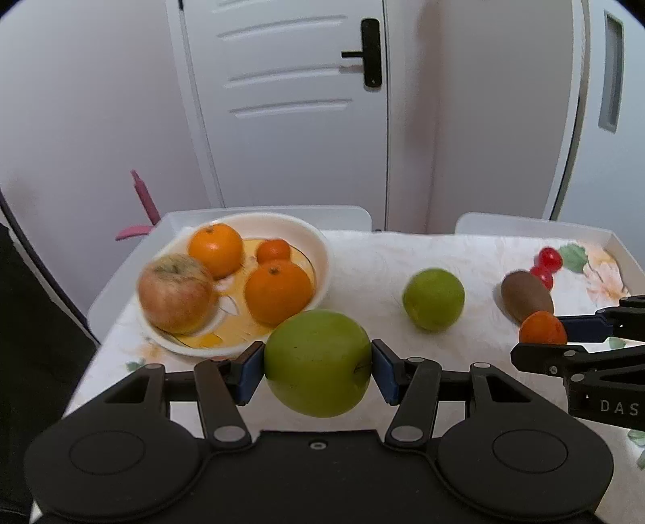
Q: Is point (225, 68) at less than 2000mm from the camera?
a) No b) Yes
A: b
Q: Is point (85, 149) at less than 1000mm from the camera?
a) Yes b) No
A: a
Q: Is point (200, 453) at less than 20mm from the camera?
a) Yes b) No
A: b
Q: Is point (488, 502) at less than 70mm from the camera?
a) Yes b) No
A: a
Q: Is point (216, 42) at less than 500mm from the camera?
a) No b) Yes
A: a
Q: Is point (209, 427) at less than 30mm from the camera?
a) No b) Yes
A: a
